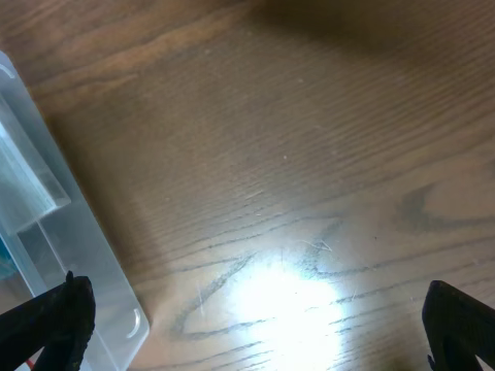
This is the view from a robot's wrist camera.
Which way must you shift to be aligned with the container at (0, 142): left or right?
left
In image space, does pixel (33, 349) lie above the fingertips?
No.
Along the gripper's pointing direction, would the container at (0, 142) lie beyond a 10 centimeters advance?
Yes.
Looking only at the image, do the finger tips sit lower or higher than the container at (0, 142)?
Lower.
